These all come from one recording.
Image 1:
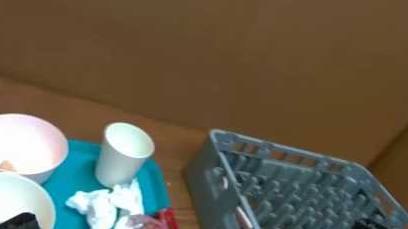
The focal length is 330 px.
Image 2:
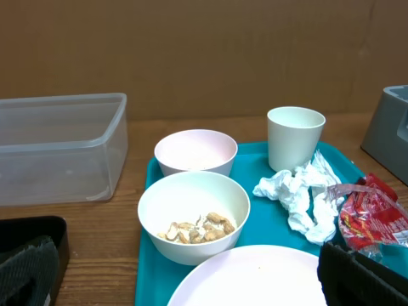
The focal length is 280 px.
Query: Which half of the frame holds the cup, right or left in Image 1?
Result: left
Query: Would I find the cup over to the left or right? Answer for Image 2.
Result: right
